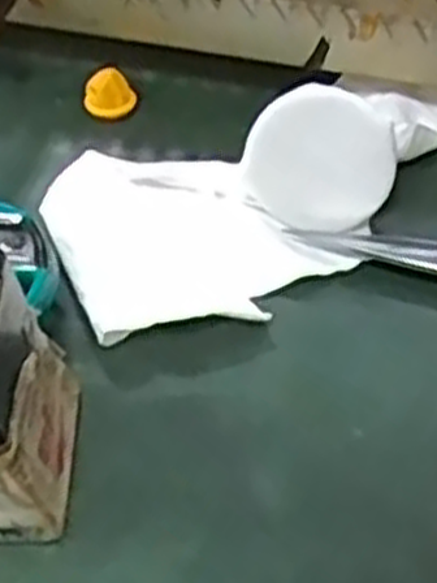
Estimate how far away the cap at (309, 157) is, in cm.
36.1
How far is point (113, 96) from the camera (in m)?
0.407
